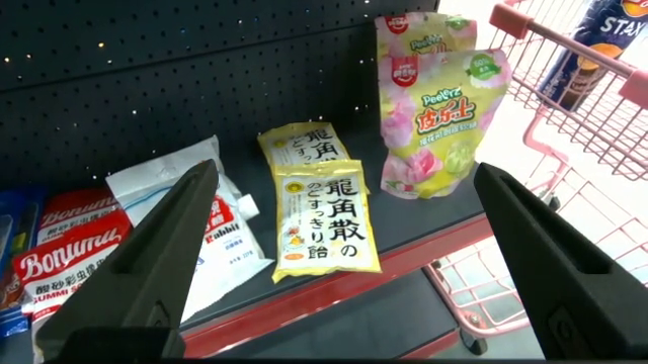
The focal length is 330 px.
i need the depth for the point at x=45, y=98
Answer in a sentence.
It's 16.6 in away.
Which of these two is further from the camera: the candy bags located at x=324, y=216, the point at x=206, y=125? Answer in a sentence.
The point at x=206, y=125 is the farther one.
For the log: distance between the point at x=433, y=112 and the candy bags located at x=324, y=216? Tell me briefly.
approx 7.8 in
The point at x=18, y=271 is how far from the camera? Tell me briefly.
Looks like 14.9 in.
